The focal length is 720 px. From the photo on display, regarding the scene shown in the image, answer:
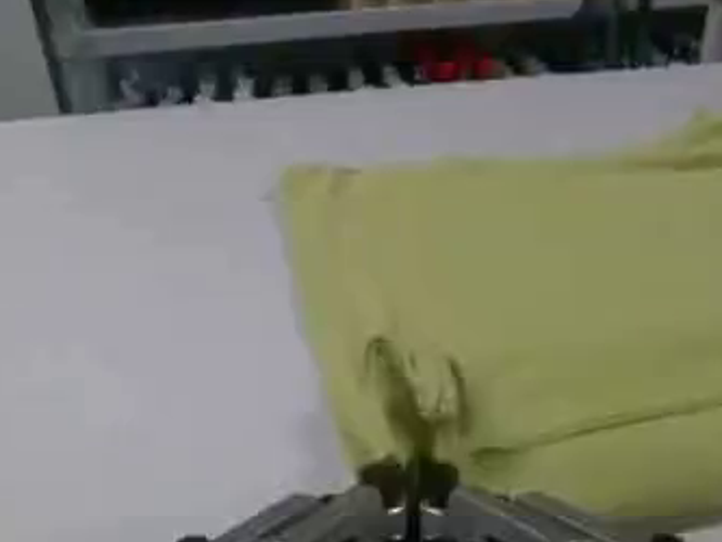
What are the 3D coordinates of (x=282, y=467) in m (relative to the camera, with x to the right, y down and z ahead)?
(-0.027, 0.068, 0.244)

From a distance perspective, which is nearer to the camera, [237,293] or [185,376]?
[185,376]

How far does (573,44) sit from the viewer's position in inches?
54.70

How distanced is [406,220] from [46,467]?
21.6cm

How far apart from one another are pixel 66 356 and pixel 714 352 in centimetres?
27.0

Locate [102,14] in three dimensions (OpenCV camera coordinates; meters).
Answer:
(-0.446, -0.443, 1.252)

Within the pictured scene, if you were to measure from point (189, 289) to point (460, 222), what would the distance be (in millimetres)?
147

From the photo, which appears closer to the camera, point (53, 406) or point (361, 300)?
point (53, 406)

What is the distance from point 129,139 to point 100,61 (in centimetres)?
96.2

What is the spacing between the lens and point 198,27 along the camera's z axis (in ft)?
3.993

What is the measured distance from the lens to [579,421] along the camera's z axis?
0.253 m

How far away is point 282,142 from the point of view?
1.711 feet

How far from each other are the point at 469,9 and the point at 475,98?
30.52 inches

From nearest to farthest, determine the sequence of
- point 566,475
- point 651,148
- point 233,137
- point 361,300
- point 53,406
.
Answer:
1. point 566,475
2. point 53,406
3. point 361,300
4. point 651,148
5. point 233,137

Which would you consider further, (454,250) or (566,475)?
(454,250)

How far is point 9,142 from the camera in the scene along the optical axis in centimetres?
55.2

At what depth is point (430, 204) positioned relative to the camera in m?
0.401

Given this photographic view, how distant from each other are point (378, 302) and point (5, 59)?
177.9 centimetres

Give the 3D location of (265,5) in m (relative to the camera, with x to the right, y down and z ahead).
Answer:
(-0.166, -0.459, 1.258)

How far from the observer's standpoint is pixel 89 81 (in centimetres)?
130.3

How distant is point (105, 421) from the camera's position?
27.1 cm

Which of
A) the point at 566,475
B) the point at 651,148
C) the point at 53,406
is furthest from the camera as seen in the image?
the point at 651,148

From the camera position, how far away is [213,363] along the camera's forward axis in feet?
0.981
